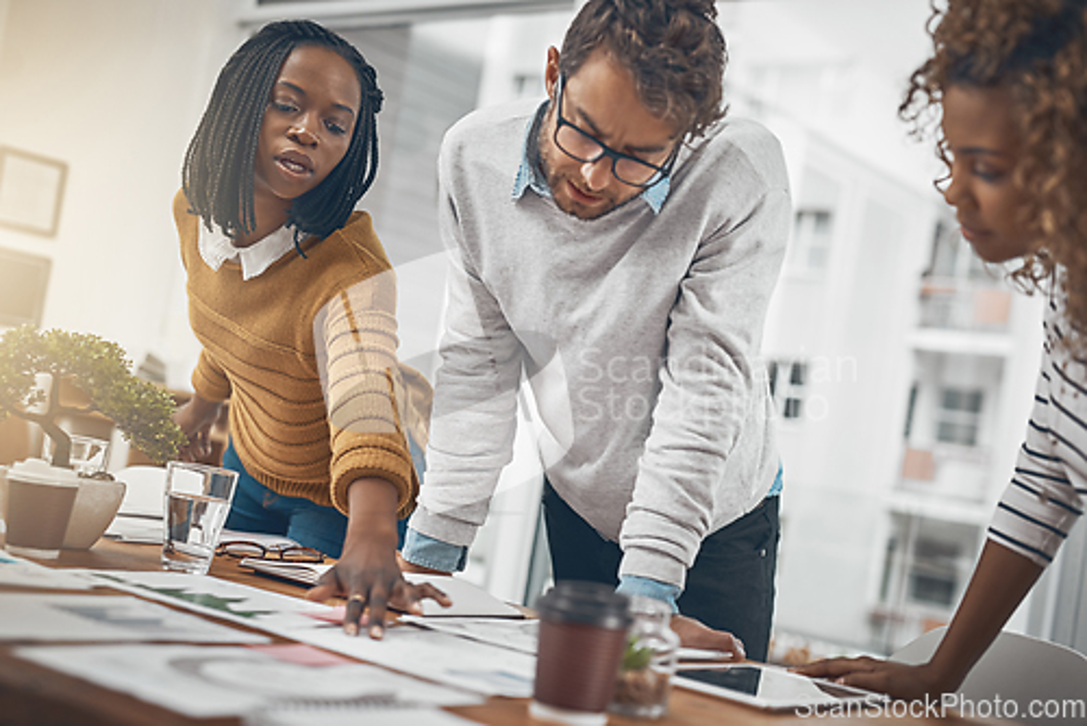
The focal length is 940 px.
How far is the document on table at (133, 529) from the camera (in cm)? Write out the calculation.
Edge pixels: (106, 529), (164, 535)
Actual span: about 8.0 cm
Span in pixels = sqrt((164 - 106)^2 + (535 - 529)^2) = 58 px
Depth = focal length * actual span / span in pixels = 940 * 8.0 / 58 = 129.7 cm
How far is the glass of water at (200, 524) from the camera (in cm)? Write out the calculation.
Edge pixels: (203, 464), (187, 572)
Actual span: about 12.2 cm
Span in pixels = sqrt((203 - 187)^2 + (572 - 464)^2) = 109 px
Depth = focal length * actual span / span in pixels = 940 * 12.2 / 109 = 105.2 cm
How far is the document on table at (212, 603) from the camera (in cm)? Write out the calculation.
Edge pixels: (96, 571), (319, 626)
Actual span: about 21.8 cm
Span in pixels = sqrt((319 - 96)^2 + (626 - 571)^2) = 230 px
Depth = focal length * actual span / span in pixels = 940 * 21.8 / 230 = 89.1 cm
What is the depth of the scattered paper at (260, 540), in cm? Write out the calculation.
Edge pixels: (219, 536), (301, 546)
Actual span: about 11.8 cm
Span in pixels = sqrt((301 - 219)^2 + (546 - 536)^2) = 83 px
Depth = focal length * actual span / span in pixels = 940 * 11.8 / 83 = 133.6 cm
